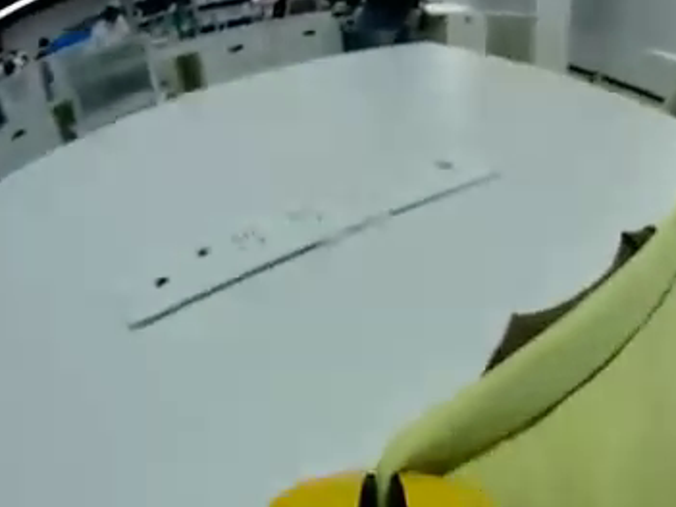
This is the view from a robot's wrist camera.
| the white table at pixel (35, 386) depth | 7.1 inches |
| depth at the spot at (249, 203) | 12.0 inches |
| sensor-to-pale yellow garment at pixel (671, 405) distance | 4.8 inches |
| farther item, the spot at (330, 498) vs the thin template strip at pixel (274, 263) | The thin template strip at pixel (274, 263) |
| depth at the spot at (578, 139) | 14.3 inches |
| the spot at (295, 0) depth value | 138.4 inches |
| measured depth of the spot at (106, 0) | 172.5 inches |
| 3D dist the spot at (578, 139) to the pale yellow garment at pixel (671, 405) | 12.8 inches |
